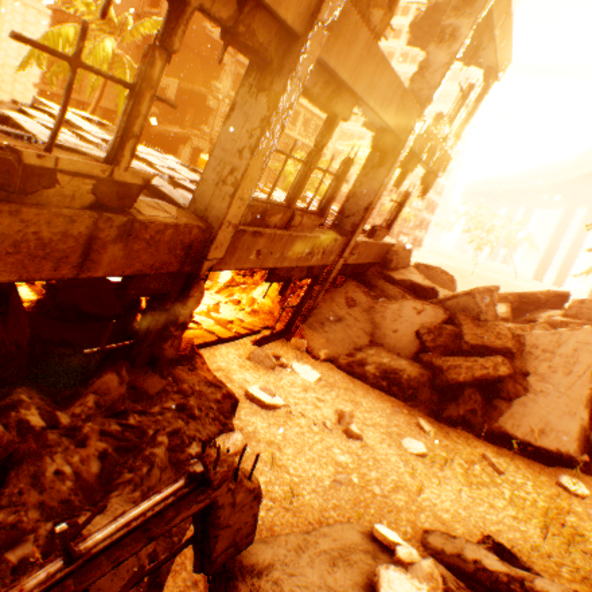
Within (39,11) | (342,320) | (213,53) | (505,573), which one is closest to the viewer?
(505,573)

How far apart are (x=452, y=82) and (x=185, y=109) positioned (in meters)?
52.0

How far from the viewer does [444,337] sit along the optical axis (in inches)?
414

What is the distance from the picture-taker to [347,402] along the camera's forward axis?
870 cm

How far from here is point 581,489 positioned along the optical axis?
333 inches

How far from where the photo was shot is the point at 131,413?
5.09 m

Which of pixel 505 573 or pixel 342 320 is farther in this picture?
pixel 342 320

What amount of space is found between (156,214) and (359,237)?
7282mm

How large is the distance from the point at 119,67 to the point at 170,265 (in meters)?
20.8

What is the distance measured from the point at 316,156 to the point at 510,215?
2753 inches

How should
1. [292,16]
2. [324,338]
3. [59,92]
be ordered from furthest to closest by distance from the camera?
[59,92] > [324,338] > [292,16]

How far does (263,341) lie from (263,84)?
5840mm

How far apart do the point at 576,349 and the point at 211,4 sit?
10.4m

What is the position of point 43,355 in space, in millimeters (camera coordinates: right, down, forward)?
(-3382, 802, 5463)

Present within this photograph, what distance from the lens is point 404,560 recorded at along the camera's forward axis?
13.9ft

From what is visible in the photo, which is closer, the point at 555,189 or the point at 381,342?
the point at 381,342

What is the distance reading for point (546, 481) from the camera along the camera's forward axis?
853 cm

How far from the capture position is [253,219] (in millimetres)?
6200

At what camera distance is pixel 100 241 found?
3.88 meters

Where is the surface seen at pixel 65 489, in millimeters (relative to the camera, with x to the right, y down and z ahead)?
(-2080, 1732, 3747)

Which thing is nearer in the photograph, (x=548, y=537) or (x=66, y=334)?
(x=66, y=334)

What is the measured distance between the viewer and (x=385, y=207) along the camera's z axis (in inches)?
2404

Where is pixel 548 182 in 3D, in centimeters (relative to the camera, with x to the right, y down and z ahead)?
(3764, -1735, 6896)
